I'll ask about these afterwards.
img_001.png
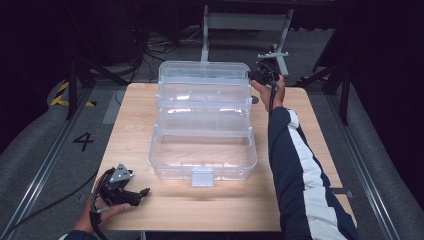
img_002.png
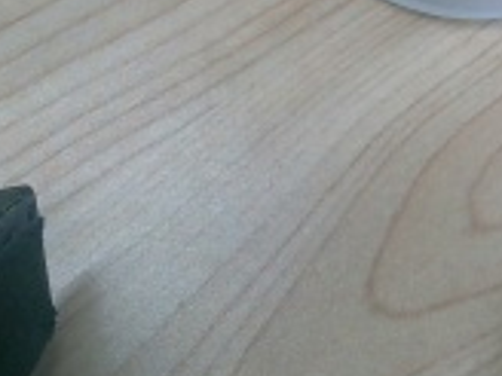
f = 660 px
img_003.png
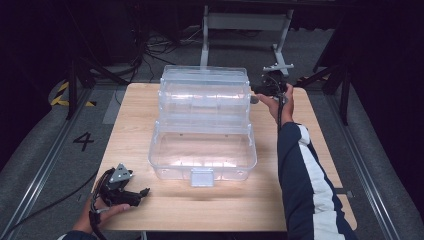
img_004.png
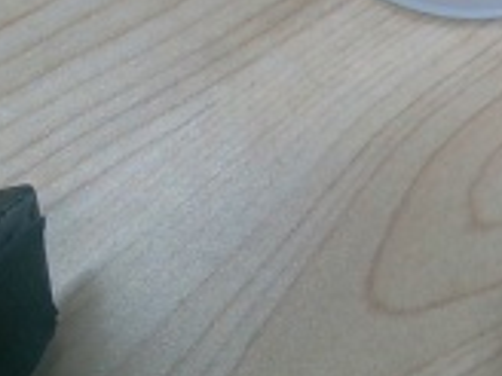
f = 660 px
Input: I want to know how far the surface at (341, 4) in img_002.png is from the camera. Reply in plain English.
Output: Maybe 12.6 cm.
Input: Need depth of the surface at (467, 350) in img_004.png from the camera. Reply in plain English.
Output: Estimated at 9.5 cm.
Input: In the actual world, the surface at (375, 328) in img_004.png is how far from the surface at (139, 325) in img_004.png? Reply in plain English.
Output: Close to 3.5 cm.
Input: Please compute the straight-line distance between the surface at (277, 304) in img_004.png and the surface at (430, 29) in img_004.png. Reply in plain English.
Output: Straight line: 6.0 cm.
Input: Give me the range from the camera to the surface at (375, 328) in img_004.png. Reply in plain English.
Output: It's roughly 9.7 cm from the lens.
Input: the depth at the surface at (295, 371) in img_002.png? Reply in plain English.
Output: It's about 9.4 cm away.
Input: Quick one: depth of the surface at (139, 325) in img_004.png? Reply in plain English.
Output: Looks like 9.9 cm.
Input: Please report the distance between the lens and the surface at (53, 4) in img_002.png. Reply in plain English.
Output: That's 12.8 cm.
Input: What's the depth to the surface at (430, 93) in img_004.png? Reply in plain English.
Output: Estimated at 11.6 cm.
